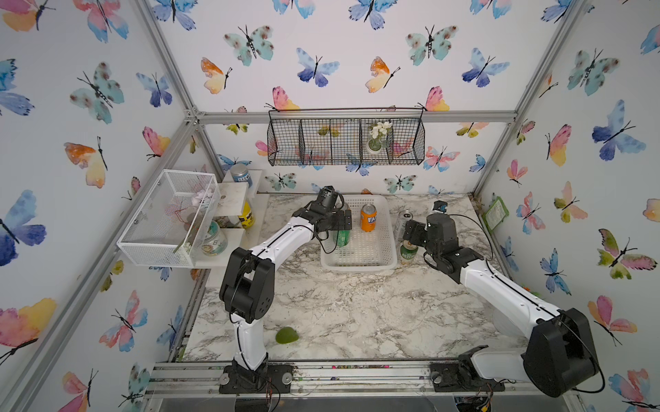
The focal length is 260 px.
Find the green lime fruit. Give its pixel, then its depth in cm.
(289, 333), 82.1 cm
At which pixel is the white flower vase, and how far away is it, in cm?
(380, 133), 90.8 cm
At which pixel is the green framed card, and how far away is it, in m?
(498, 211), 1.103 m
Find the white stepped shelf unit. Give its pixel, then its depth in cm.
(252, 194), 102.1 cm
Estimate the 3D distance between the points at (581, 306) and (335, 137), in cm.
91.8
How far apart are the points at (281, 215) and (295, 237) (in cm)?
57.8
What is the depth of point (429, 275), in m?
0.97
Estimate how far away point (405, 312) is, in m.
0.88
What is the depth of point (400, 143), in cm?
102.8
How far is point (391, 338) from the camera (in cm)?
83.1
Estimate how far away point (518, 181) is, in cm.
98.5
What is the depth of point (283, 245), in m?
0.57
